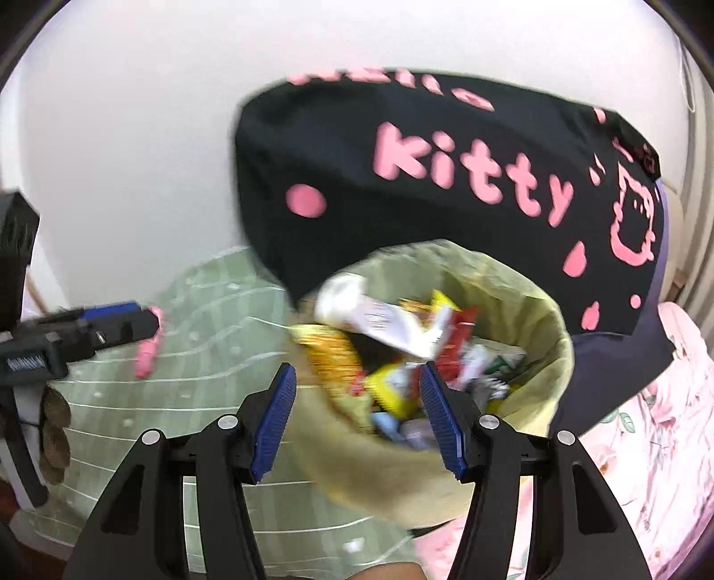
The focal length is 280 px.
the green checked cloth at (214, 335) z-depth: 325 millimeters.
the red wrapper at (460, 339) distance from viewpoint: 219 millimeters.
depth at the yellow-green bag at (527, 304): 197 millimeters.
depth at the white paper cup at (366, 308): 205 millimeters.
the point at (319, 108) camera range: 260 millimeters.
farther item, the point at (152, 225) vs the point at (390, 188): The point at (152, 225).
